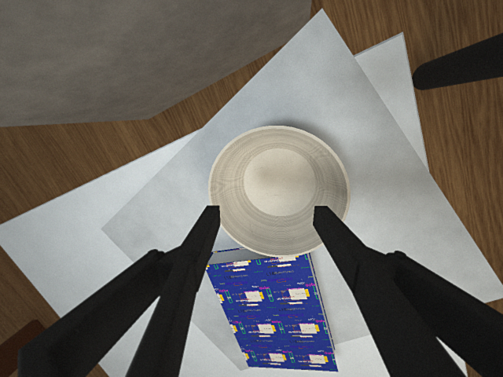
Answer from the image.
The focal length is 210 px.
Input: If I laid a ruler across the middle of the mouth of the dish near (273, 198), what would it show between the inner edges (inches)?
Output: 5.6
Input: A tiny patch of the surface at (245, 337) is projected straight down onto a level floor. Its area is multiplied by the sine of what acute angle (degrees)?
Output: 90
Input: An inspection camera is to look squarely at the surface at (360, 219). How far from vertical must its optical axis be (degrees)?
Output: 0
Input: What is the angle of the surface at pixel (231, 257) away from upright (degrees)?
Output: 1
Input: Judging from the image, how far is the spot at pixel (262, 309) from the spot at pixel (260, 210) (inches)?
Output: 5.8
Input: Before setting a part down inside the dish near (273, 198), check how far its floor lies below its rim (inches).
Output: 1.8
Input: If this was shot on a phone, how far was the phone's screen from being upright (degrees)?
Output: 66
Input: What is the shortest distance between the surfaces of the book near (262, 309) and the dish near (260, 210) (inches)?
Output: 0.7
